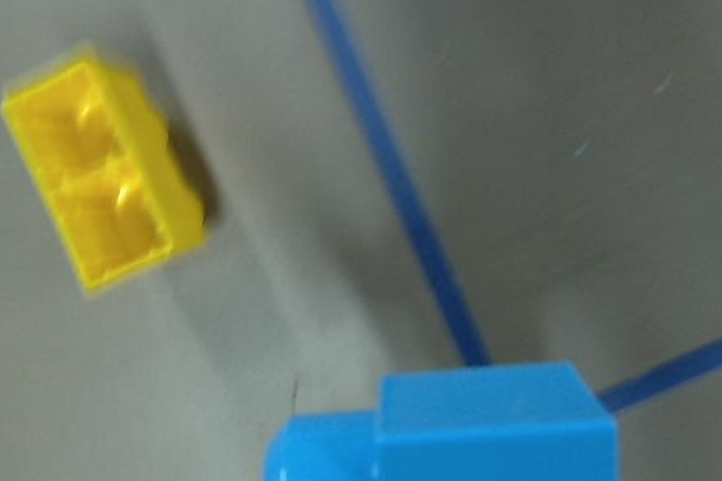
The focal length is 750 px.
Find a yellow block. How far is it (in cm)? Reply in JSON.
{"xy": [91, 138], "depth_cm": 26.1}
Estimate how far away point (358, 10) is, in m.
0.276
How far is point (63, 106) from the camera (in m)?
0.246
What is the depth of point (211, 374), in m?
0.294
